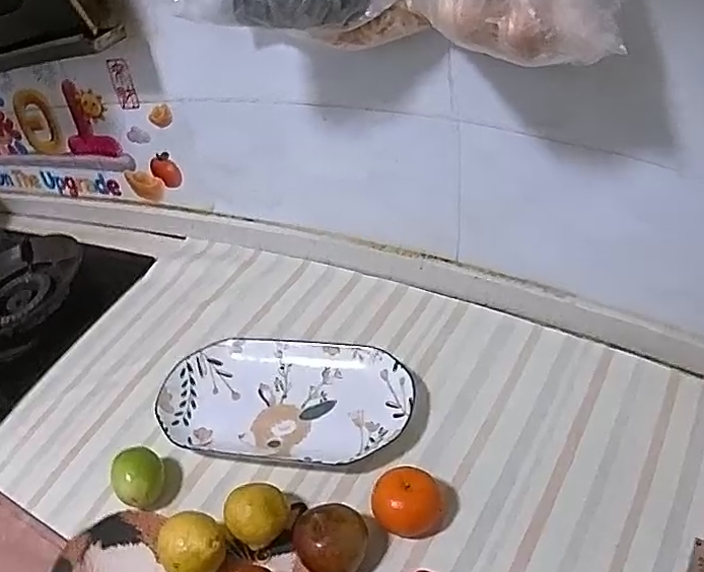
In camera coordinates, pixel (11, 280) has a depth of 0.90 meters.
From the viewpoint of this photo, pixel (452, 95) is 0.60 meters away.
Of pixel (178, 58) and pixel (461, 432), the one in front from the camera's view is pixel (461, 432).
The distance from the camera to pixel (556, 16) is 0.41 meters.
